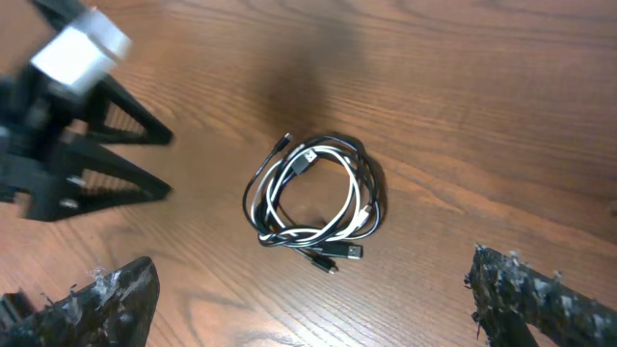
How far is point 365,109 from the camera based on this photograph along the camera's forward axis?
0.376 meters

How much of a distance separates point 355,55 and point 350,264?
0.263 metres

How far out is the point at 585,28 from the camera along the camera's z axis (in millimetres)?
303

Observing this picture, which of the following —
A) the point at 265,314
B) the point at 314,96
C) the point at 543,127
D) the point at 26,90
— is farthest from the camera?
the point at 314,96

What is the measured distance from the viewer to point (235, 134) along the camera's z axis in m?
0.451

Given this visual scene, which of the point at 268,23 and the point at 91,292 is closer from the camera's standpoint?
the point at 91,292

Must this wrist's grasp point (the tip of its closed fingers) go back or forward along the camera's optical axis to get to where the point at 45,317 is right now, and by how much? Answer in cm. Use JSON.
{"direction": "back", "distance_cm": 3.2}

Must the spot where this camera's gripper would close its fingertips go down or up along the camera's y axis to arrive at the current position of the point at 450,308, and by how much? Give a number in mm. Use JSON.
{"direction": "down", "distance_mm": 86}

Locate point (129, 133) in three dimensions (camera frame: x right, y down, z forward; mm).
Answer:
(-166, -36, 293)

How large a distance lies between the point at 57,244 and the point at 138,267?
61.2 centimetres

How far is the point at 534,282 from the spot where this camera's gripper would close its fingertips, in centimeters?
5.8

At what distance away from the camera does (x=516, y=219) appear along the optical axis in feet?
0.905

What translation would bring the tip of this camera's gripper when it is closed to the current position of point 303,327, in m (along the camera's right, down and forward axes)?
(-0.002, 0.126, 0.229)

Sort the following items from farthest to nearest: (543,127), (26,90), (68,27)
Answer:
1. (543,127)
2. (26,90)
3. (68,27)

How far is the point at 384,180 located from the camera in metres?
0.338

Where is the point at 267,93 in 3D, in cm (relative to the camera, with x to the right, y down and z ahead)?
(-5.5, -11.2, 45.0)

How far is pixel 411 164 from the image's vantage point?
1.086ft

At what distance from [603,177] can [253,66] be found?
0.431 meters

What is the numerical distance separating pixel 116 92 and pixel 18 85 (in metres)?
0.066

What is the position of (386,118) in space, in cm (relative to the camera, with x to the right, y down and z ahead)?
(9.3, -6.2, 36.1)

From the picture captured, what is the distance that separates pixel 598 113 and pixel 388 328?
0.886ft

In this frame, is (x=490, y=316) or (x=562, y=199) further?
(x=562, y=199)

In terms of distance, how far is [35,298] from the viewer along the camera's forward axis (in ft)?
1.719

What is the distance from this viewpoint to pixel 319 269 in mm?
336

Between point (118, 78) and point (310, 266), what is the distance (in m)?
0.578

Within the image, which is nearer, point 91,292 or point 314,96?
point 91,292

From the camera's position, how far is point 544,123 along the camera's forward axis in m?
0.291
